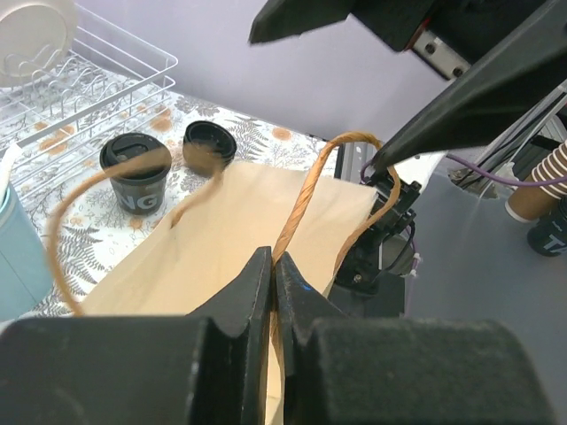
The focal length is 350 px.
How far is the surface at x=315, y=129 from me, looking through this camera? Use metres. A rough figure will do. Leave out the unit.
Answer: 0.77
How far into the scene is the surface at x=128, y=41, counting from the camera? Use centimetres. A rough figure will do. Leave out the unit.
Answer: 72
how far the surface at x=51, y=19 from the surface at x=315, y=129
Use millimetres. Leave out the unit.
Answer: 514
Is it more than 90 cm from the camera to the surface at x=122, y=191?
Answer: No.
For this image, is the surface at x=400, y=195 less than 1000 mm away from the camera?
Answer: Yes.
